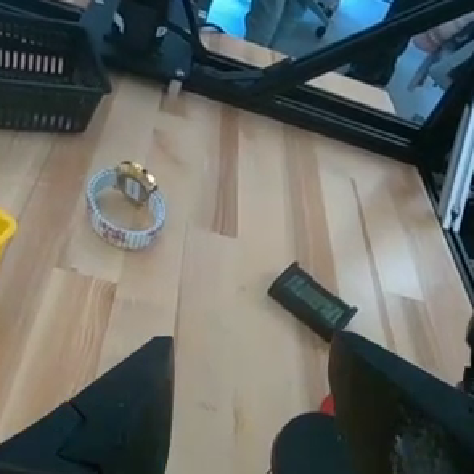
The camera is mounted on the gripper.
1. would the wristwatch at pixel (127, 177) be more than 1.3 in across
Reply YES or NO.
YES.
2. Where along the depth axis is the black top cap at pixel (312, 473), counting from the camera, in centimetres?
Looking through the camera, the black top cap at pixel (312, 473) is about 20.3 cm away.
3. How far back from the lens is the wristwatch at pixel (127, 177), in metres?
The camera sees the wristwatch at pixel (127, 177) at a depth of 0.401 m.
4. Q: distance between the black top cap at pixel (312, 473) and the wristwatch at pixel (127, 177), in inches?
The wristwatch at pixel (127, 177) lies at a distance from the black top cap at pixel (312, 473) of about 10.6 in.
